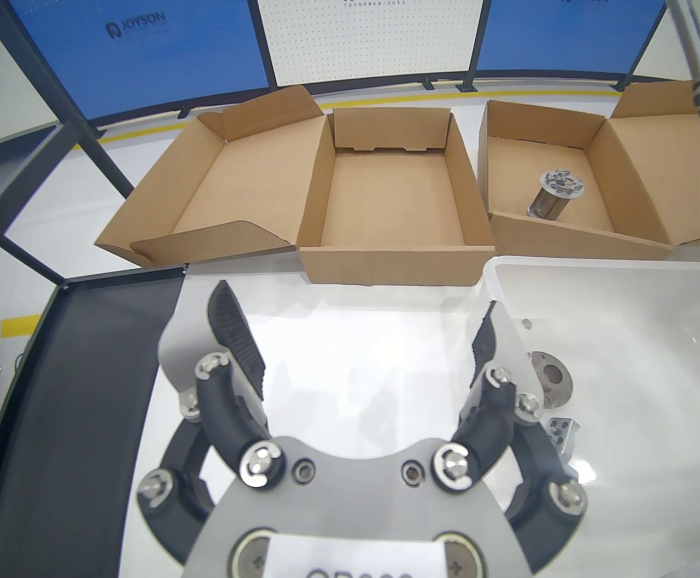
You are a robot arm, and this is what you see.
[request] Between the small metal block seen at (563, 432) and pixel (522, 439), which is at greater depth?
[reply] The more distant is the small metal block seen at (563, 432).
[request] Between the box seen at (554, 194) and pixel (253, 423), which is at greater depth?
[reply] The more distant is the box seen at (554, 194).
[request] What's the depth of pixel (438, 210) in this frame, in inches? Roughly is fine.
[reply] About 15 in.
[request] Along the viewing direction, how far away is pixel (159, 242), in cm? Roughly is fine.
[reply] About 29 cm from the camera.
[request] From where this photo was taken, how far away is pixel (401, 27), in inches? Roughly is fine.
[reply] The camera is 57 in from pixel (401, 27).
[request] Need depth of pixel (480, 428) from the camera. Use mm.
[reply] Somewhere near 70 mm.
